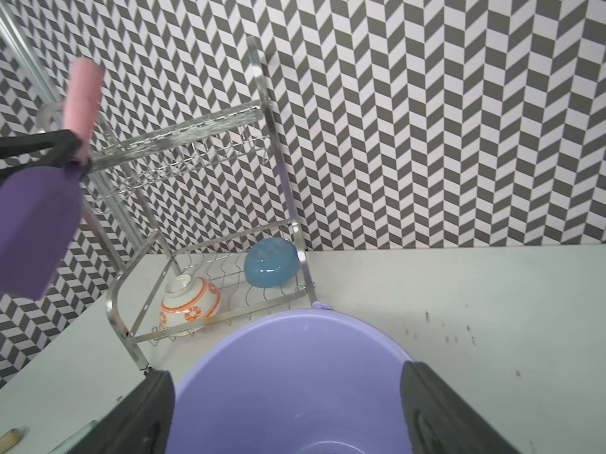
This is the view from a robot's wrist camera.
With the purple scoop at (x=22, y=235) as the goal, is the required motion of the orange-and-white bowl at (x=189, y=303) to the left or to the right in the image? left
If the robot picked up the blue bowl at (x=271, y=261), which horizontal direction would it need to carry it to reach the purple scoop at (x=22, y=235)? left
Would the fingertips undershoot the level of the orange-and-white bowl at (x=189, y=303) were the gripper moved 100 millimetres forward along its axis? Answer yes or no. Yes.
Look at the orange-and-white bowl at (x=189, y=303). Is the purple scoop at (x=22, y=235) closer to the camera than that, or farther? closer
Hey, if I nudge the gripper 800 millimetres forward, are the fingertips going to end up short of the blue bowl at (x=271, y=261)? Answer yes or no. No.
